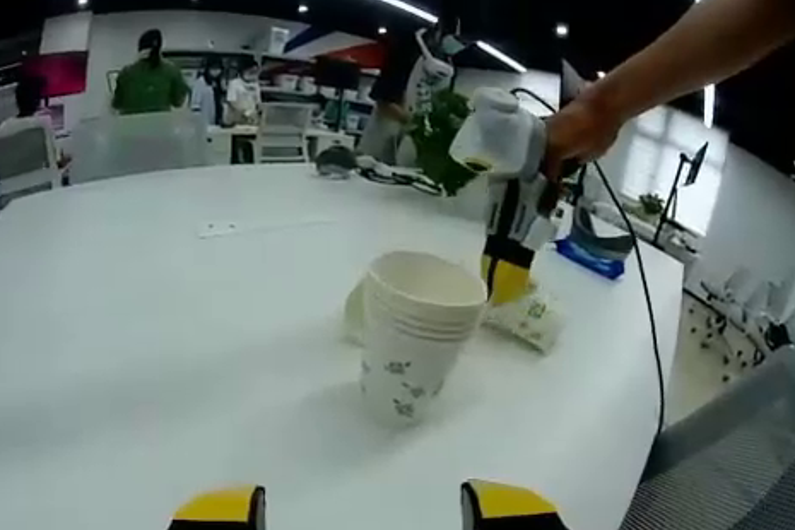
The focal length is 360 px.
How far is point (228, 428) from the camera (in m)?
0.223
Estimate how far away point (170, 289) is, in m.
0.356
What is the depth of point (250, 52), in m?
4.029
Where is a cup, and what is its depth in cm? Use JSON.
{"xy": [424, 303], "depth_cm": 18.6}
